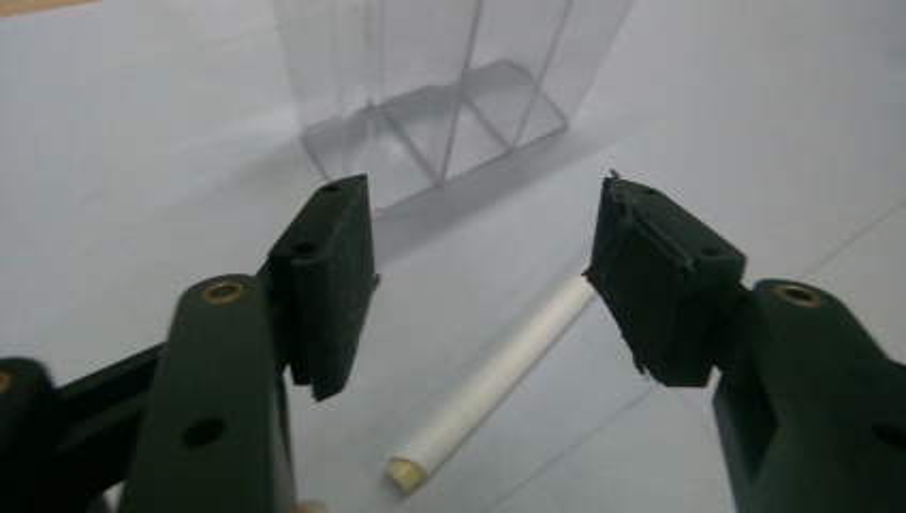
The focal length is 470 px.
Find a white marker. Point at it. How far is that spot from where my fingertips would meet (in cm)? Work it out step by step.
Where the fingertips would meet: at (473, 236), depth ≈ 10.8 cm
White marker: at (492, 377), depth ≈ 16.4 cm
Ahead = object depth - fingertip depth = 16.4 - 10.8 = 5.6 cm
Right of the fingertips ≈ 0.9 cm
Down from the fingertips ≈ 4.7 cm
Total distance = √(ahead² + right² + down²) = √(5.6² + 0.9² + 4.7²) = 7.4 cm
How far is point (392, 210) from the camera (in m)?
0.200
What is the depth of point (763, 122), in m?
0.263
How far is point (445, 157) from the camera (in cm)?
20.0
